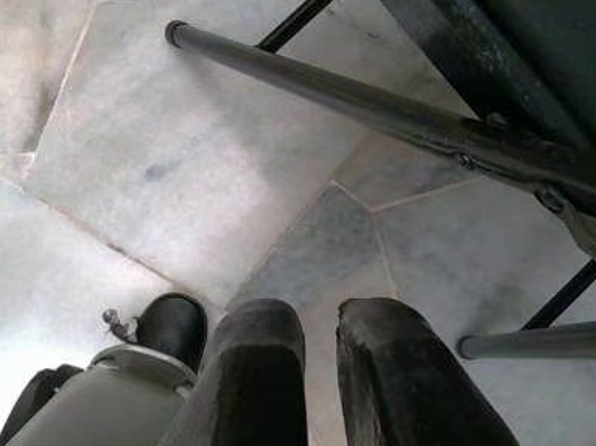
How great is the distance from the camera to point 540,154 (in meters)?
0.246

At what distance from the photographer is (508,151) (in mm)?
257

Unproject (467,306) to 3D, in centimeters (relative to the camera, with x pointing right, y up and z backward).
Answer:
(18.2, -9.1, -67.0)

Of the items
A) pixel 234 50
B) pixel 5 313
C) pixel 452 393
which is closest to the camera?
pixel 452 393

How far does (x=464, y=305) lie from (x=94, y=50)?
0.459 m

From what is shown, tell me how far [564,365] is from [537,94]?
523 mm

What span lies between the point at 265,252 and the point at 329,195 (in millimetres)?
89

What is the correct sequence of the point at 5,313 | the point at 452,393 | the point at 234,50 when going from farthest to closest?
the point at 5,313, the point at 234,50, the point at 452,393

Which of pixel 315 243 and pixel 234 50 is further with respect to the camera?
pixel 315 243

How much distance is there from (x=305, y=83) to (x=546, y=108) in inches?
7.06

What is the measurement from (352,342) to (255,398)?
0.074ft

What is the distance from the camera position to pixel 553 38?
0.239 meters

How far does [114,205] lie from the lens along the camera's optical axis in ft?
2.062

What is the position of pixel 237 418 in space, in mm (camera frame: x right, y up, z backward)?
(-6, -21, -64)

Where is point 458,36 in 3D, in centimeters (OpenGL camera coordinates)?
(6.3, 7.3, -25.5)

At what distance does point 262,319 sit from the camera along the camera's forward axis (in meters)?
0.084

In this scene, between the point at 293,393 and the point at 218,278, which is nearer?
the point at 293,393

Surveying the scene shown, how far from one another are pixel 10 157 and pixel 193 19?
0.741 ft

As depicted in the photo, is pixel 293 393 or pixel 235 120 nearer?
pixel 293 393

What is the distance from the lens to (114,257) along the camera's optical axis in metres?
0.628

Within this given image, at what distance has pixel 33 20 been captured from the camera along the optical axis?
2.047 ft

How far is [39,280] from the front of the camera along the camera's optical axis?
61.9 centimetres

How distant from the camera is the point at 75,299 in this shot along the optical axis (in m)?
0.622
